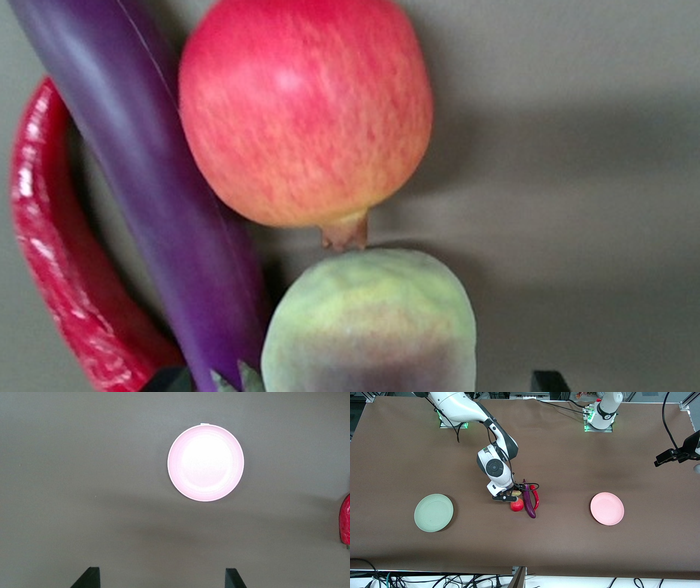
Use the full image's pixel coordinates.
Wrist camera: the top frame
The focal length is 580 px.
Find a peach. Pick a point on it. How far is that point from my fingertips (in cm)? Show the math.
Where the fingertips would meet: pixel (365, 383), depth ≈ 16.4 cm
Peach: pixel (369, 365), depth ≈ 16.9 cm
Ahead = object depth - fingertip depth = 16.9 - 16.4 = 0.5 cm
Right of the fingertips ≈ 0.1 cm
Down from the fingertips ≈ -0.3 cm
Distance = √(ahead² + right² + down²) = √(0.5² + 0.1² + (-0.3)²) = 0.6 cm
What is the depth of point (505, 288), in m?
0.225
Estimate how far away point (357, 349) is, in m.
0.169
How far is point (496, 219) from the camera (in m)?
0.220
